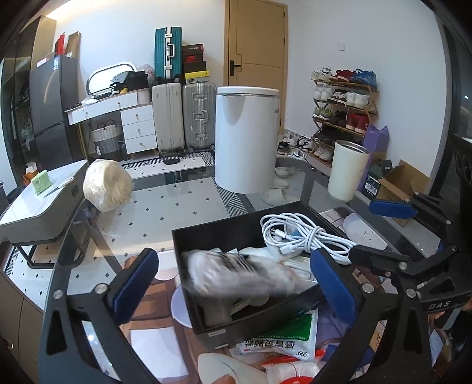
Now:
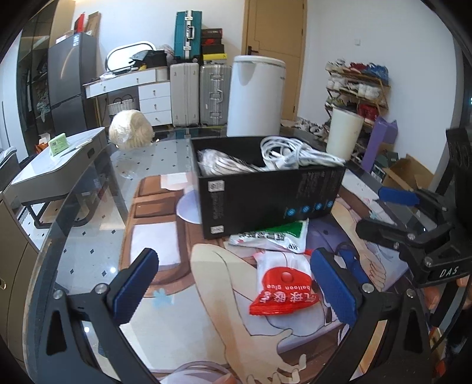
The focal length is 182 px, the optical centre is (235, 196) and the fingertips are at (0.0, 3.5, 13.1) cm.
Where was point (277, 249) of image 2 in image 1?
[286, 358]
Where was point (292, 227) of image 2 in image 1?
[301, 326]
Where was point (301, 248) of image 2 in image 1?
[311, 352]
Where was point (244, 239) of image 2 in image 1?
[251, 348]
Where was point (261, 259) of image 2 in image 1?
[270, 370]
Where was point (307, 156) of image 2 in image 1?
[319, 247]
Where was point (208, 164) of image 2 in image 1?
[196, 278]
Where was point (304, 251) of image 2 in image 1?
[313, 355]
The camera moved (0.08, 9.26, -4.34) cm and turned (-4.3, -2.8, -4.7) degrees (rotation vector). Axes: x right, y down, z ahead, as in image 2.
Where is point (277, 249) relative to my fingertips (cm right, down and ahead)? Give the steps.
In image 1: (286, 358)
Lens distortion: too large to triangulate
Depth ≈ 16.8 cm
Right of the camera ≈ 4.1 cm
Down from the camera ≈ 5.2 cm
Offset = (right, down, depth) - fingertips = (4.1, 5.2, 16.8) - (0.0, 3.5, 13.1) = (4.1, 1.7, 3.7) cm
Between the fingers? no
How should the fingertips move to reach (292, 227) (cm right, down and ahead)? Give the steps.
In image 1: (301, 326)
Lens distortion: too large to triangulate
Depth ≈ 19.6 cm
Right of the camera ≈ 6.5 cm
Down from the camera ≈ 3.5 cm
Offset = (right, down, depth) - fingertips = (6.5, 3.5, 19.6) - (0.0, 3.5, 13.1) = (6.5, 0.0, 6.5) cm
Between the fingers? no
